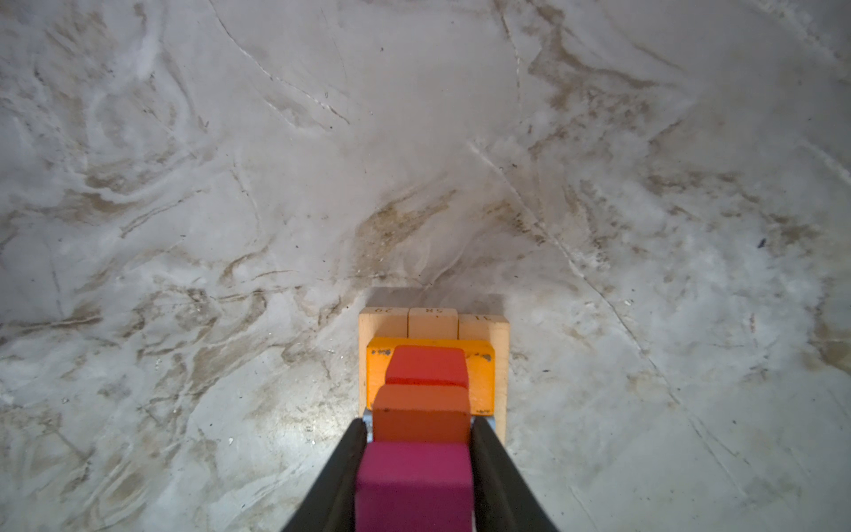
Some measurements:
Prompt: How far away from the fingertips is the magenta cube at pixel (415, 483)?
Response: about 2.0 cm

